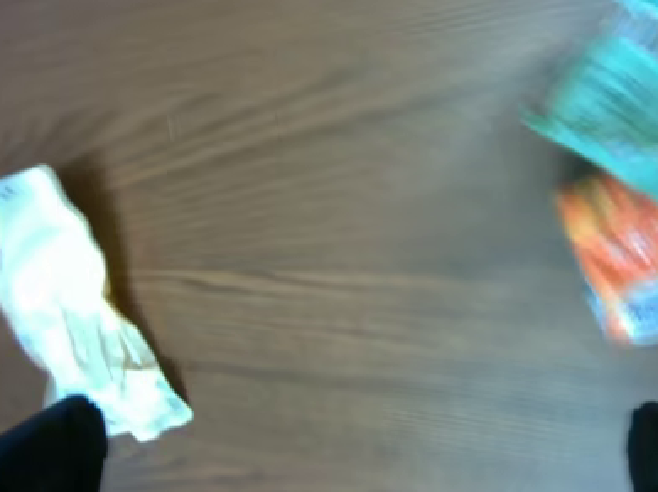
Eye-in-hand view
**How far left or right of the fingertips is the orange packet? Measure in centimetres. Roughly is fine. Tell me briefly.**
It's 12 cm right.

**Looking down the gripper's axis, how far ahead of the tips is the orange packet? Measure in centimetres. Roughly is fine. Tell me briefly.**
About 14 cm along the axis.

